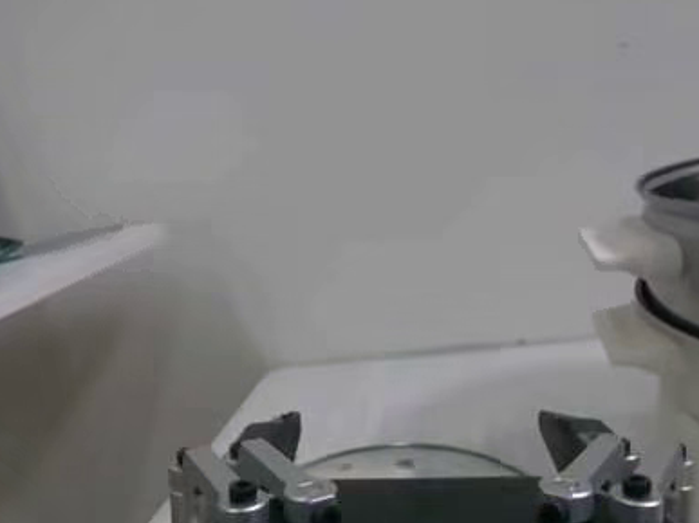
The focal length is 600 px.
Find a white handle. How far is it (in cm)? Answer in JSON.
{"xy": [631, 249], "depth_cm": 33.3}
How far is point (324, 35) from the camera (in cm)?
64.7
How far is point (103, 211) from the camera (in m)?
0.738
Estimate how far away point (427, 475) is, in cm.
47.5
